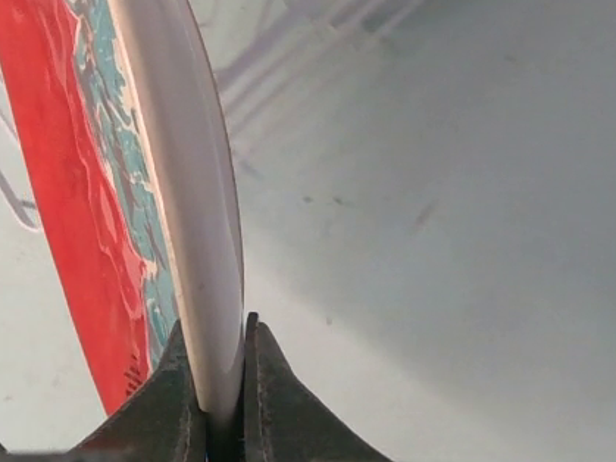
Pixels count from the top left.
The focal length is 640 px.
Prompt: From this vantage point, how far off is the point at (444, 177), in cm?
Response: About 36.5 centimetres

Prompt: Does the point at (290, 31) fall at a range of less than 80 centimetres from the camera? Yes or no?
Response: Yes

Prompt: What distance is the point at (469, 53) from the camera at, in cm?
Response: About 38.1 centimetres

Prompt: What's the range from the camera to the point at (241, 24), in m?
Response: About 0.427 metres

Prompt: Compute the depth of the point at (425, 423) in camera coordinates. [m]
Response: About 0.333 metres

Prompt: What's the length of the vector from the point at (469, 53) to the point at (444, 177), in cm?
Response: About 7.5 centimetres

